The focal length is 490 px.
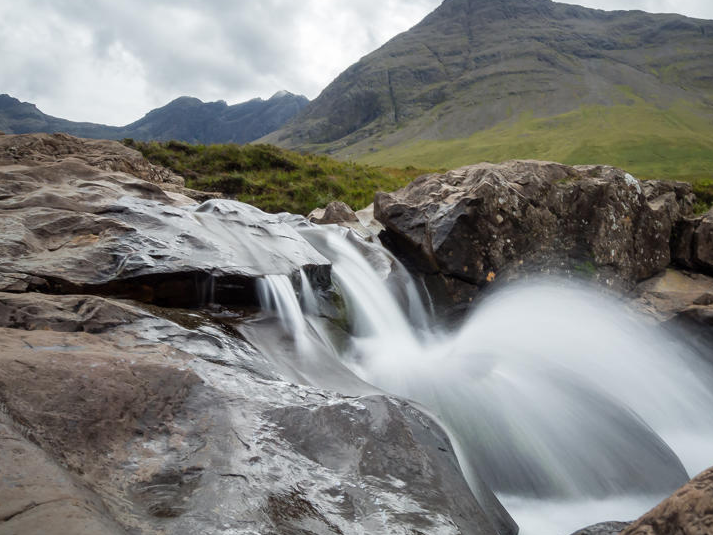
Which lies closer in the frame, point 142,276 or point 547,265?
point 142,276

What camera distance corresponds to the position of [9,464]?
348 centimetres

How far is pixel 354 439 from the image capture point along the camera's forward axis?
213 inches

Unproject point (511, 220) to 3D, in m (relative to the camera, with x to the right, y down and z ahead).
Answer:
(4.24, -1.27, 12.92)

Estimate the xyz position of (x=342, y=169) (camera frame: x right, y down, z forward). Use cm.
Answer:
(-66, -543, 2721)

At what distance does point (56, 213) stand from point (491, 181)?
9.95 m

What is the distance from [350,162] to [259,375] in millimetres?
25164

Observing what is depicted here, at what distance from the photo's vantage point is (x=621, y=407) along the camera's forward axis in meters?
8.40

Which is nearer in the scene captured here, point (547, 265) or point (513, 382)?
point (513, 382)

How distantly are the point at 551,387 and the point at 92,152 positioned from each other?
651 inches

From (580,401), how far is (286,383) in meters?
5.38

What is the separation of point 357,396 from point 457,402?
242cm

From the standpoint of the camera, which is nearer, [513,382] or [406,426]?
[406,426]

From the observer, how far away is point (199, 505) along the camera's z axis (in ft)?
13.1

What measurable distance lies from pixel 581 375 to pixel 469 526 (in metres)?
5.83

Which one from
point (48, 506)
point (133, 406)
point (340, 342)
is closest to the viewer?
point (48, 506)

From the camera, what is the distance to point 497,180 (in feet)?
43.1

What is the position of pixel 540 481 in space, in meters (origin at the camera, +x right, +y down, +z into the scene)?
(2.73, 3.15, 6.95)

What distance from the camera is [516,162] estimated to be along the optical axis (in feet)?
49.0

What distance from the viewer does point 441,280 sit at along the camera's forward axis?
13.1 m

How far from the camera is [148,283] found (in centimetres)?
813

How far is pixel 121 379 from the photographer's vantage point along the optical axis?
16.4 ft

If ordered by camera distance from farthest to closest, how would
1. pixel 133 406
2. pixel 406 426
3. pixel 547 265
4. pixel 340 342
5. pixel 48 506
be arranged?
pixel 547 265, pixel 340 342, pixel 406 426, pixel 133 406, pixel 48 506
